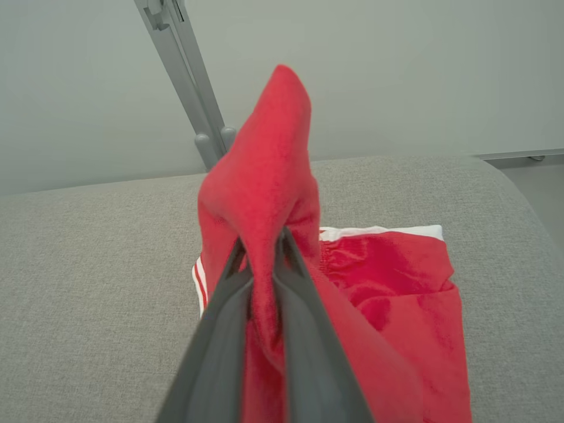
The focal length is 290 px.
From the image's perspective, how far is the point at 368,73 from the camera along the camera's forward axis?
54.7cm

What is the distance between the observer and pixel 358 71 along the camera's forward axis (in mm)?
545

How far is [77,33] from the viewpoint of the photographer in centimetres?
46.0

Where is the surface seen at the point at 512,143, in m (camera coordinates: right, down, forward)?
(0.517, -0.153, 0.688)

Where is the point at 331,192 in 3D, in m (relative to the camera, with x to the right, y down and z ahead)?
(0.057, -0.023, 0.345)

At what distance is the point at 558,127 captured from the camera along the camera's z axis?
651 millimetres

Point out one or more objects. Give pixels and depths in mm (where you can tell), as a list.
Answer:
- garment (265, 177)
- white waistband (418, 232): 279 mm

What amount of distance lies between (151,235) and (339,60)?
441mm

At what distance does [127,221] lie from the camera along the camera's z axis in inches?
13.64

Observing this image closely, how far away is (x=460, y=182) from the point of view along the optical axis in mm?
343

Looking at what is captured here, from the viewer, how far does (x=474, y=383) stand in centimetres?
22.3

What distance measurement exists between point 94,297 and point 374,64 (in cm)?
56.7

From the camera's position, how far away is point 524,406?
8.30 inches

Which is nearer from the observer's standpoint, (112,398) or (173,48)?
(112,398)

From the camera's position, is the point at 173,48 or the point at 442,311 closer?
the point at 442,311

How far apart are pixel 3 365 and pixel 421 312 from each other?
0.39m

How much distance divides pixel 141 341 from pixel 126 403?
5.0cm

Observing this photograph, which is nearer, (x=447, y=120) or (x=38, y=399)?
(x=38, y=399)
